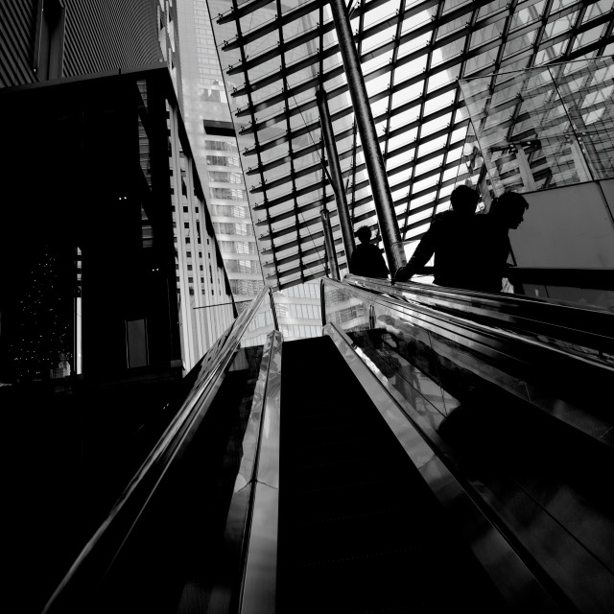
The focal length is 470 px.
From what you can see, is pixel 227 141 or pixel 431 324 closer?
pixel 431 324

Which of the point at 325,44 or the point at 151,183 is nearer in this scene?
the point at 151,183

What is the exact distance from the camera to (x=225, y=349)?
310 centimetres

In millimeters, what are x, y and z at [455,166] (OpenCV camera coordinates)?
(8416, -7981, 26672)

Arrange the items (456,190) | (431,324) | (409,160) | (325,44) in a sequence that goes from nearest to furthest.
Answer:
(431,324), (456,190), (325,44), (409,160)

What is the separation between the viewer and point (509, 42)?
64.5 ft

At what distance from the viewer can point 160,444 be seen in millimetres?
1545

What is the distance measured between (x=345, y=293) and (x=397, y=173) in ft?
67.2

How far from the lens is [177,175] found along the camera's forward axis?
31.0ft

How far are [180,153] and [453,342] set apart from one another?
9186 millimetres

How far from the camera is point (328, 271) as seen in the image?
3466 cm

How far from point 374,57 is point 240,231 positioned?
89.8ft

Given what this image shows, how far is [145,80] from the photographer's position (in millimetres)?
7426

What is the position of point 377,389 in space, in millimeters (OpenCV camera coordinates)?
(556, 654, 3703)

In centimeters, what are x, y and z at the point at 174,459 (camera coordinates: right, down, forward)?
(-44, 50, 154)

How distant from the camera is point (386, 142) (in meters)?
23.4

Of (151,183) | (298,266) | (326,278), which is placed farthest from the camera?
(298,266)

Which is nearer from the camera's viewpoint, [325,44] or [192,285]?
[192,285]

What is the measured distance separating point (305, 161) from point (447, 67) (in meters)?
7.86

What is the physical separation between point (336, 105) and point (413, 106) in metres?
3.49

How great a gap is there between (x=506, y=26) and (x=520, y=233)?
16.0m

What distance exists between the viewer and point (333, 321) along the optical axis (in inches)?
332

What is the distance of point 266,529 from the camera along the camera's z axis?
226cm
